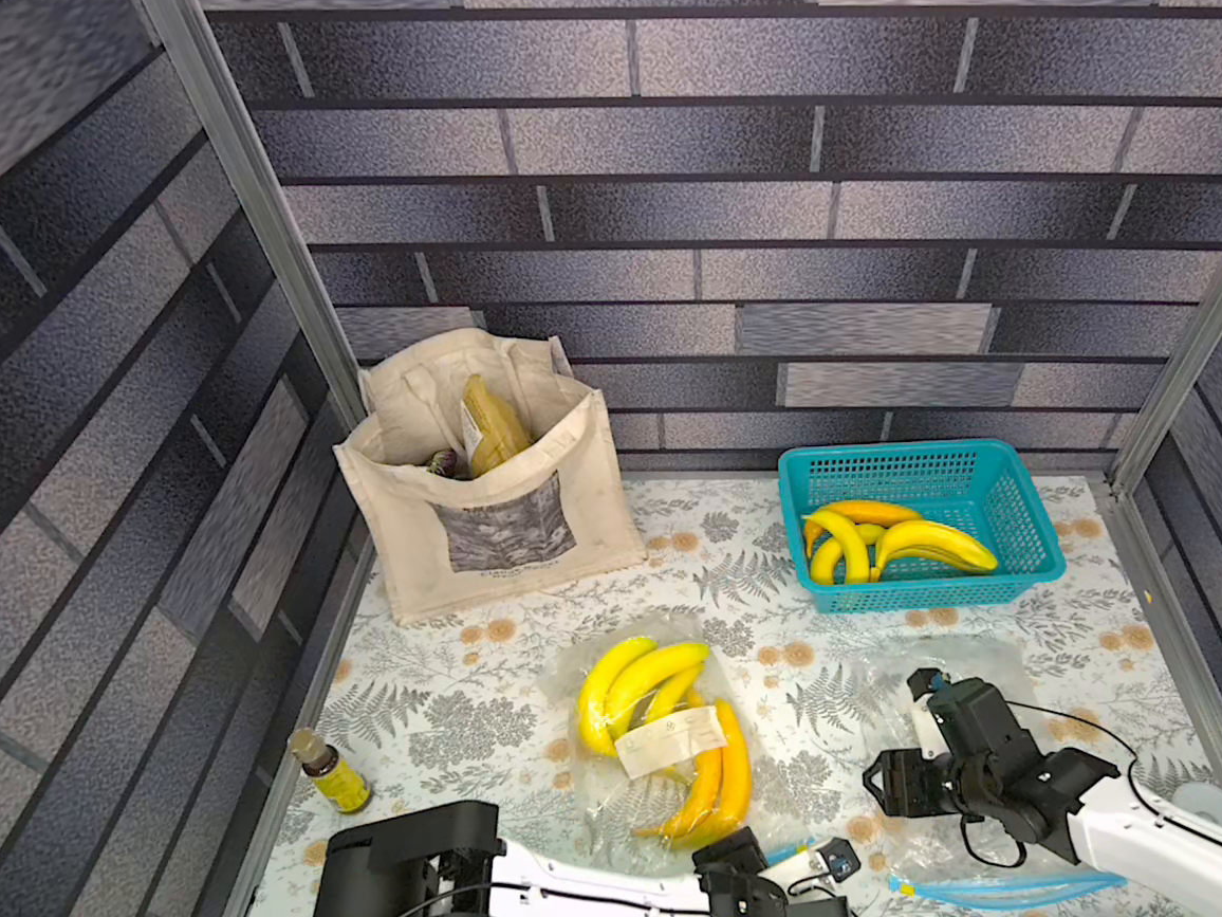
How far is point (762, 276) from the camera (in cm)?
101.4
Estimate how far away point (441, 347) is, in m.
1.05
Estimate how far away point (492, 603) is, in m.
1.08
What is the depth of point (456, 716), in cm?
97.3
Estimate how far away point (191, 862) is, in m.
0.81
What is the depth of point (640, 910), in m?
0.51
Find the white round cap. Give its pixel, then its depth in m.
(1207, 800), 0.844 m
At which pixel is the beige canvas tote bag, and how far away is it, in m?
(561, 511), 0.987 m
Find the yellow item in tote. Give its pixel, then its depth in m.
(503, 432), 0.957 m
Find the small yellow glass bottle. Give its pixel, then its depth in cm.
(341, 782), 84.0 cm
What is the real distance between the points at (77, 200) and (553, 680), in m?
0.63
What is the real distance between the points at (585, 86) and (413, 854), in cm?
78.1
